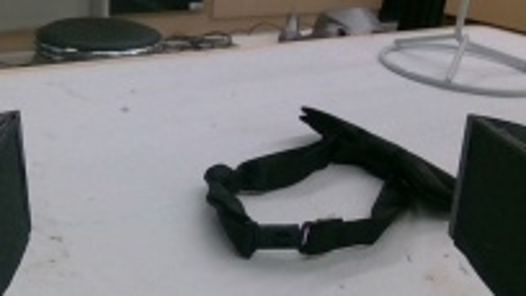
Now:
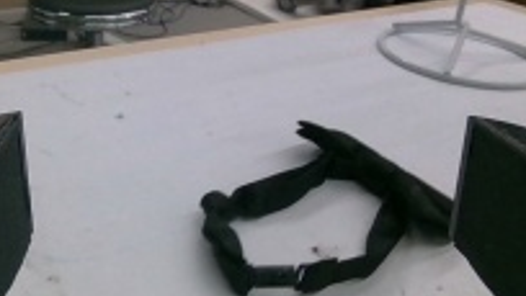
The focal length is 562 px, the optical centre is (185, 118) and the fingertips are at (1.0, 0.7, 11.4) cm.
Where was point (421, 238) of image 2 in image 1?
[426, 214]
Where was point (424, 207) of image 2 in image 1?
[428, 179]
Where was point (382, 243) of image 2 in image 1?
[387, 210]
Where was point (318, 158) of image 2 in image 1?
[322, 139]
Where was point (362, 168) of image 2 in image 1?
[365, 151]
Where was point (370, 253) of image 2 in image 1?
[375, 217]
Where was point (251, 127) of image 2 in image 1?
[255, 120]
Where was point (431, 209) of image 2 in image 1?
[436, 181]
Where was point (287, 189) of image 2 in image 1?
[291, 165]
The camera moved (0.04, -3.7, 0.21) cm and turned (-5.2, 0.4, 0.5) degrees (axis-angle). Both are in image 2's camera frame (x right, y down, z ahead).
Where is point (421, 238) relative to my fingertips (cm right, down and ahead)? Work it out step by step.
Same point in image 1: (426, 214)
Lens distortion: small
Without the rotation = (426, 214) rotated by (5.2, -0.4, -0.5) degrees = (419, 160)
Shift in y = 160 - 238 = -78 px
Pixels from centre = 160 - 118 = 42 px
Depth = (focal length × move down - pixels from centre × move ahead) / shift = (562 × (-3.7) - 42 × 0.21) / (-78) = (-2079.4 - 8.82) / (-78) = -2088.22 / (-78) = 26.8 cm
Right of the camera = (x - centre x) × depth / focal length = (421 - 185) × 26.8 / 562 = 11.3 cm
Down from the camera = (y - centre y) × depth / focal length = (238 - 118) × 26.8 / 562 = 5.7 cm
Offset = (right, down, depth) - fingertips = (11.3, 5.7, 26.8) - (1.0, 0.7, 11.4) = (10.3, 5.0, 15.4) cm
Between the fingers? no
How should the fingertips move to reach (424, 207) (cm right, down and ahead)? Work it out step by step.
Same point in image 1: (428, 179)
Lens distortion: small
Without the rotation = (428, 179) rotated by (5.2, -0.4, -0.5) degrees = (422, 126)
Shift in y = 126 - 207 = -81 px
Pixels from centre = 126 - 118 = 8 px
Depth = (focal length × move down - pixels from centre × move ahead) / shift = (562 × (-3.7) - 8 × 0.21) / (-81) = (-2079.4 - 1.68) / (-81) = -2081.08 / (-81) = 25.7 cm
Right of the camera = (x - centre x) × depth / focal length = (424 - 185) × 25.7 / 562 = 10.9 cm
Down from the camera = (y - centre y) × depth / focal length = (207 - 118) × 25.7 / 562 = 4.1 cm
Offset = (right, down, depth) - fingertips = (10.9, 4.1, 25.7) - (1.0, 0.7, 11.4) = (9.9, 3.4, 14.3) cm
Between the fingers? no
